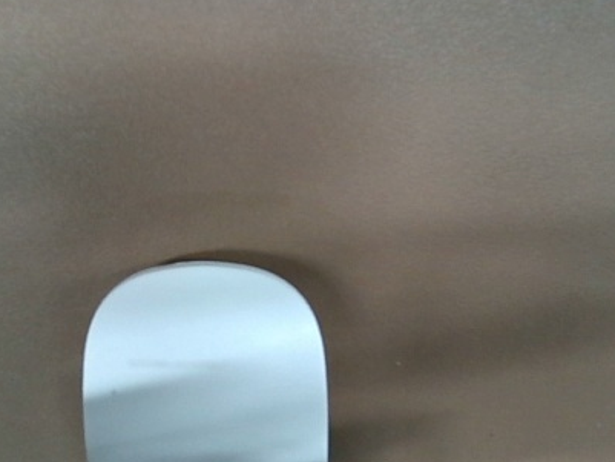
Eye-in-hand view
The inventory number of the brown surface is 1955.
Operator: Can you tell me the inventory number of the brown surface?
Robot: It is 1955.
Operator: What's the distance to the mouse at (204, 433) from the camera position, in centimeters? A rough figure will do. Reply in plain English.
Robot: Roughly 14 cm from the viewpoint.
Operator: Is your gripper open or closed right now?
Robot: I can't tell, because no gripper fingers are clearly visible in the picture.
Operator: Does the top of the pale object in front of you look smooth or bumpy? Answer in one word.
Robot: Smooth
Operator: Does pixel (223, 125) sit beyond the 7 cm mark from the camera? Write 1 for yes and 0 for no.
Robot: 1
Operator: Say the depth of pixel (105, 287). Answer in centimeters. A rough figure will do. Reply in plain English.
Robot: That's 14 cm.
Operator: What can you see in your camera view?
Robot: A smooth, pale object with a rounded end, which looks like a computer mouse, lies on a plain brown surface with soft shadows and is cut off by the bottom edge of the view.
